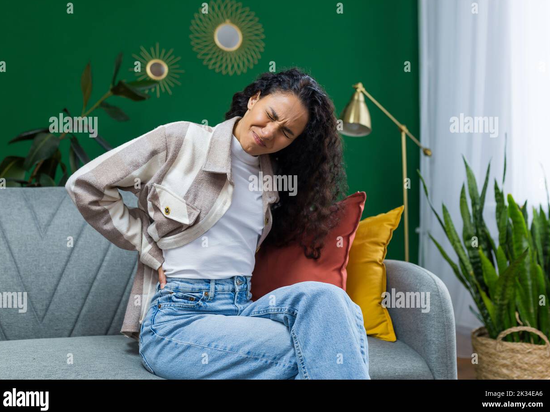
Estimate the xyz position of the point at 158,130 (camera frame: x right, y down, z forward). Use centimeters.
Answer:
(-31, -20, 140)

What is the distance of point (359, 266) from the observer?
5.63 feet

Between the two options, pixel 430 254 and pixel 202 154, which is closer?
pixel 202 154

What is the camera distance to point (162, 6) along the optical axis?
281 centimetres

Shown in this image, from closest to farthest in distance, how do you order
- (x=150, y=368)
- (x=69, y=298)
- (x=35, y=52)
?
1. (x=150, y=368)
2. (x=69, y=298)
3. (x=35, y=52)

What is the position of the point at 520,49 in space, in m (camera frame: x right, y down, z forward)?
(1.13, -0.72, 2.38)

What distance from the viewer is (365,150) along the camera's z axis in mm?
2958

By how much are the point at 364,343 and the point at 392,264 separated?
0.57 meters

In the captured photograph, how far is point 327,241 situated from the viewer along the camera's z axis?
5.38 feet

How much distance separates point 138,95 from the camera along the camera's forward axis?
239 centimetres

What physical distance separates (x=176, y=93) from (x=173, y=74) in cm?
10

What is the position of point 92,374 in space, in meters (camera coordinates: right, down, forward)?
(-0.43, 0.40, 1.24)

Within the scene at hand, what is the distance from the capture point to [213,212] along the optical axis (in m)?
1.39

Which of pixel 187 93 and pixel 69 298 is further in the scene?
pixel 187 93

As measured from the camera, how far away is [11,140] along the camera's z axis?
239 cm

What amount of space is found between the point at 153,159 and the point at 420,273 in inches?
33.5

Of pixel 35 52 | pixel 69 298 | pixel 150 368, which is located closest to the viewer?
pixel 150 368

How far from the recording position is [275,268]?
164cm

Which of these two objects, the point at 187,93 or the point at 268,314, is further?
the point at 187,93

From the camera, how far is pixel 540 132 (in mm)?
2299

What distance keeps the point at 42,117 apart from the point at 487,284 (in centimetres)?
231

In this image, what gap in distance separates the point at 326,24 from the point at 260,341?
2185 mm

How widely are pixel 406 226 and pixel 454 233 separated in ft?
1.72
